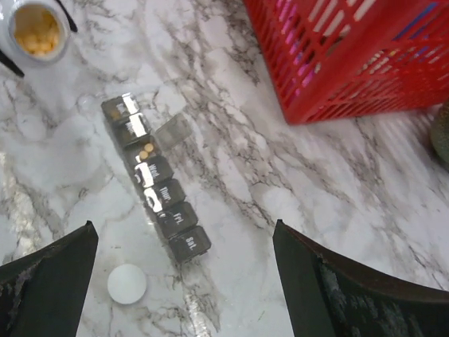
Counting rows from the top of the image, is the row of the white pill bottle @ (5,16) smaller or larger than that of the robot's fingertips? smaller
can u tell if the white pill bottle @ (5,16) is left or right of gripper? left
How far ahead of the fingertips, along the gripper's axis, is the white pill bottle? ~5 inches
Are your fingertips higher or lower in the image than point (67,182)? lower
